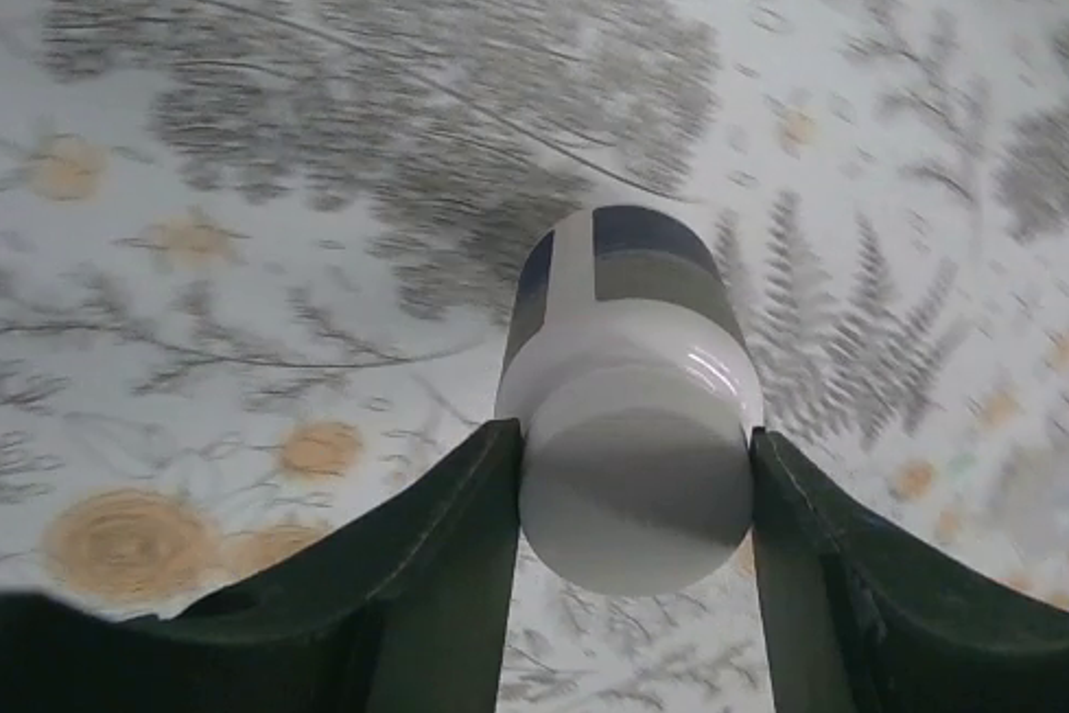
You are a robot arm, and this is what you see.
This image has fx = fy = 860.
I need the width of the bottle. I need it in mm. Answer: About 42mm, judging by the image.
